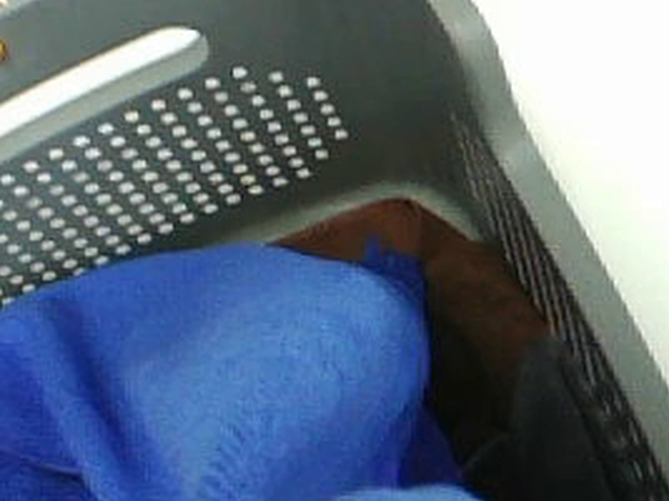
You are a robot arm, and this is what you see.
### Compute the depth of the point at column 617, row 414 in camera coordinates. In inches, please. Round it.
It's about 14 inches away.

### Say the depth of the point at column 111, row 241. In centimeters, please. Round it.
49 centimeters, roughly.

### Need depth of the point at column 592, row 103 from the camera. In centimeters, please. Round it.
Around 52 centimeters.

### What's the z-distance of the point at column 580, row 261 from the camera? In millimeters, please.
I'd say 337 millimeters.

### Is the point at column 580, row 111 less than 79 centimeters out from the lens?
Yes

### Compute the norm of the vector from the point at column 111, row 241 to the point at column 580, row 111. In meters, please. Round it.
About 0.20 meters.

